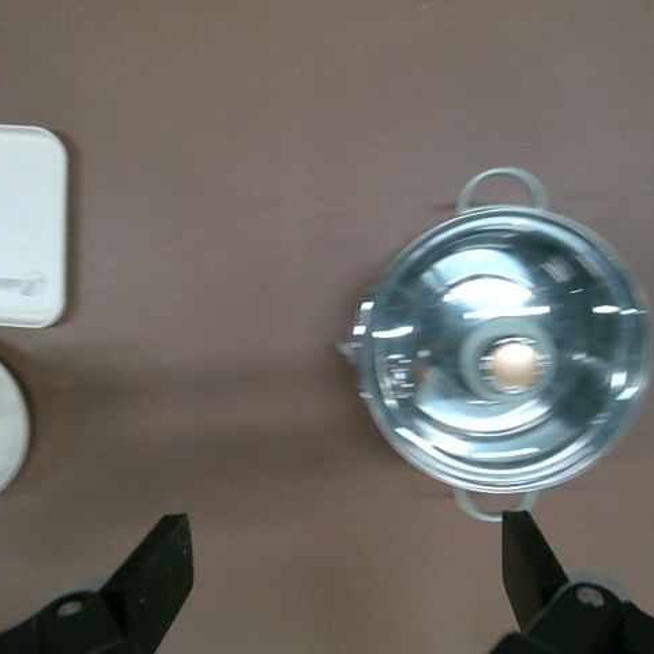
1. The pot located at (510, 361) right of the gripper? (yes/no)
Yes
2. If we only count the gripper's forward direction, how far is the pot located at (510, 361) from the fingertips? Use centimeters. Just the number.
24
